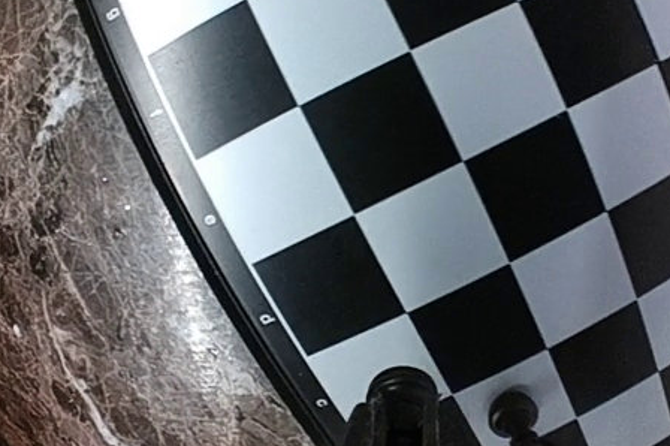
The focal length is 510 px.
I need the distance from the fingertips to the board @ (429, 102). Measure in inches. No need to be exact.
approximately 3 inches
